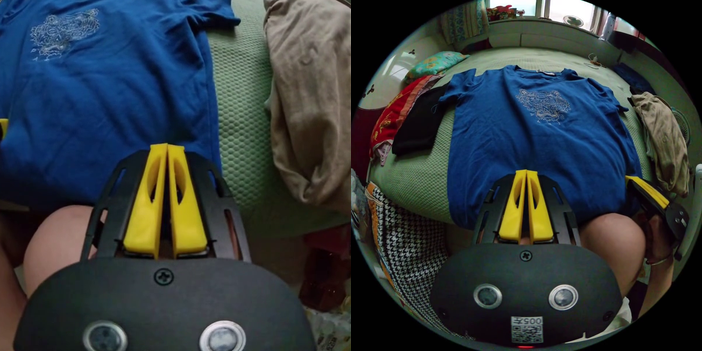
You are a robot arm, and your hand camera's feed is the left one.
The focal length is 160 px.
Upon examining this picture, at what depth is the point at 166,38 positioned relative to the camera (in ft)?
0.728

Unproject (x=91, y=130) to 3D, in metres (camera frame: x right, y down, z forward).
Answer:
(-0.113, -0.058, 0.193)

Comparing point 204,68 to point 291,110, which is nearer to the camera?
point 291,110

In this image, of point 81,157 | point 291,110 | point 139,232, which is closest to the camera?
point 139,232

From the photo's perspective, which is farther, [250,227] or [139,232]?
[250,227]

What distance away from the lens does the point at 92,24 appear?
209 millimetres

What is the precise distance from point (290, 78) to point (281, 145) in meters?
0.081

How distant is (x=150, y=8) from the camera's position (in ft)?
0.755

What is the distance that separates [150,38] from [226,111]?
0.185 metres

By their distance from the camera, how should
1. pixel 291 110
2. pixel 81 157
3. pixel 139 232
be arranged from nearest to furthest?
pixel 139 232 < pixel 291 110 < pixel 81 157

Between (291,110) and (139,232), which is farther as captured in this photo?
(291,110)

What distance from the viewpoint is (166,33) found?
0.727 ft

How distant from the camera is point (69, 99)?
0.191 meters

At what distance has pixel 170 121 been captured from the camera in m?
0.208

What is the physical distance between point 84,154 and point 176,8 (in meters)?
0.355

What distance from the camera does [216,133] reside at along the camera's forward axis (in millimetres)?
210

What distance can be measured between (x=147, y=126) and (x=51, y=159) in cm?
14.2

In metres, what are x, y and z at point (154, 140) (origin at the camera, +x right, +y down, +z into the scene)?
(-0.027, -0.045, 0.205)

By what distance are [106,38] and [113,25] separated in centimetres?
4.5

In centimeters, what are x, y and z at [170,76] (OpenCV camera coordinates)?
(-0.7, -14.2, 20.9)

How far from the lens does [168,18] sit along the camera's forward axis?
22.1cm

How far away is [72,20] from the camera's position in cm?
20.1

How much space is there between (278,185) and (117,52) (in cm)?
32.8
